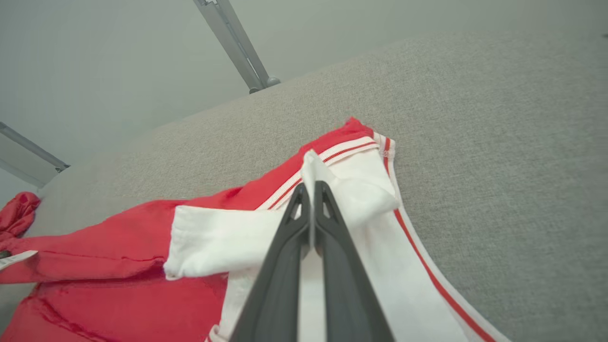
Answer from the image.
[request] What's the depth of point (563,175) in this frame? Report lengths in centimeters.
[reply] approximately 14.2 centimeters
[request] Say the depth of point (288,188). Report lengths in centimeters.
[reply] approximately 17.1 centimeters
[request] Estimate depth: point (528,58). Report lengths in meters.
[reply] approximately 0.216 meters
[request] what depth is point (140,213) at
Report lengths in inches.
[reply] approximately 8.6 inches
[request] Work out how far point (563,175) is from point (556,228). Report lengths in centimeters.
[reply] approximately 4.1 centimeters
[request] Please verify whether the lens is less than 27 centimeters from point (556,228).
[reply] yes
